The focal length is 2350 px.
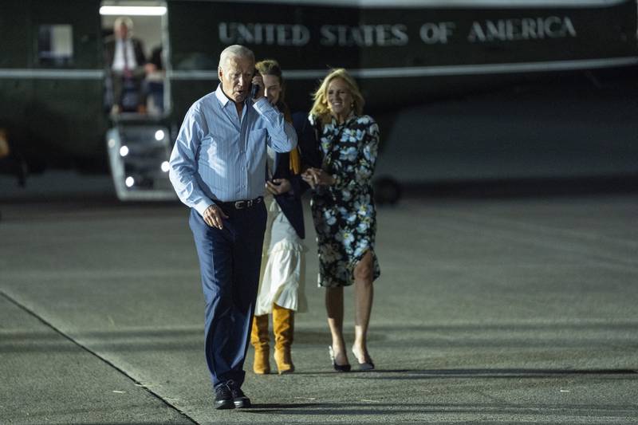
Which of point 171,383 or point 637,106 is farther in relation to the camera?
point 637,106

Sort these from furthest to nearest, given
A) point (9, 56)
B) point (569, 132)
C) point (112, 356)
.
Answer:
point (569, 132) > point (9, 56) > point (112, 356)

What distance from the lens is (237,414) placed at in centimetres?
1086

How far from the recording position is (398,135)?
169 feet

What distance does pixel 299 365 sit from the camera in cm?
1307

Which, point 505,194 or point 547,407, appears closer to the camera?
point 547,407

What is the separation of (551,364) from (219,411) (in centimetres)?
272

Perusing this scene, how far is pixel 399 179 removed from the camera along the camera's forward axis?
131 feet

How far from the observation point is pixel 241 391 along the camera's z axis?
11.1 m

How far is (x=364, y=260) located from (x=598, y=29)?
18.0 metres

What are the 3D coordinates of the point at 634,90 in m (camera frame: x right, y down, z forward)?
(5.88, -2.27, 43.75)

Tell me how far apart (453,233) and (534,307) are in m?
8.37

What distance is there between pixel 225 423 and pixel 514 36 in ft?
66.6

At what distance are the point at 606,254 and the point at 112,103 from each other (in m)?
10.4

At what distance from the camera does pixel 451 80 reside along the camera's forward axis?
1204 inches

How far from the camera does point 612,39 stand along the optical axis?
30.5m

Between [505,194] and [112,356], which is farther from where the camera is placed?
[505,194]

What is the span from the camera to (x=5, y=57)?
1137 inches

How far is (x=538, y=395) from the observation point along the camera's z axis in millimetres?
11547

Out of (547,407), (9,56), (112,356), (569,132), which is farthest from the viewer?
(569,132)

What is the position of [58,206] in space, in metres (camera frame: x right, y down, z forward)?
(-3.44, -0.08, 31.02)

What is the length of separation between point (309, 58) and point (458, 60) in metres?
1.93

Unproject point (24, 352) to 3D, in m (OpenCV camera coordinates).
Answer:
(-1.70, 0.81, 13.51)
